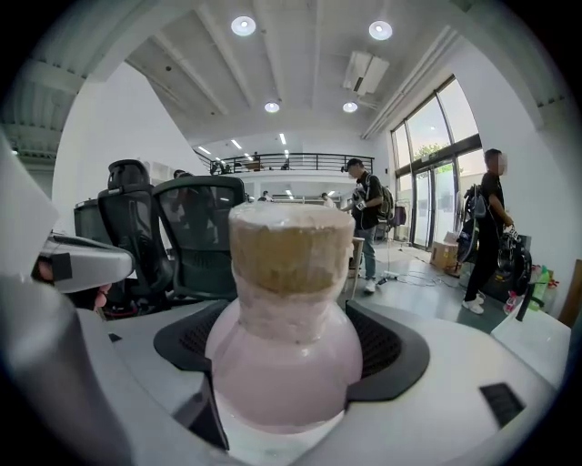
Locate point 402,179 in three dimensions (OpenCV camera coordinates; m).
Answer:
(3.647, -1.733, 3.545)

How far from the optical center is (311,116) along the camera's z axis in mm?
4093

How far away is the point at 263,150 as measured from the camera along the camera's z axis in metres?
4.879

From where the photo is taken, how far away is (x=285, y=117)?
4.113 metres

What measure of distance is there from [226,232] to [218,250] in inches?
4.39

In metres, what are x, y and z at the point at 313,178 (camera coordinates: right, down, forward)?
(0.862, -1.971, 4.739)

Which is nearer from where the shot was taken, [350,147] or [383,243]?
[383,243]

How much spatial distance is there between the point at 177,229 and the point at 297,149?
5326 millimetres

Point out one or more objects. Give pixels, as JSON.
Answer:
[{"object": "bottle", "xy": [289, 319]}]

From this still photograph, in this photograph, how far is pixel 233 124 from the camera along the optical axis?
411.1 cm

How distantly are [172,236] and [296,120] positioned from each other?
5.527 metres

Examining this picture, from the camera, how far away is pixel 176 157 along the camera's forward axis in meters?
2.140

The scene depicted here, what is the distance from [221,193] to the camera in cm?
47.5

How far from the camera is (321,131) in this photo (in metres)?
4.381

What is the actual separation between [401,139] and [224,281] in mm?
5835

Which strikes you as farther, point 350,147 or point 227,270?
point 350,147

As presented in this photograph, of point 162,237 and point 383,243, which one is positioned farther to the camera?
point 383,243

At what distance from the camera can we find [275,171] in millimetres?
4814
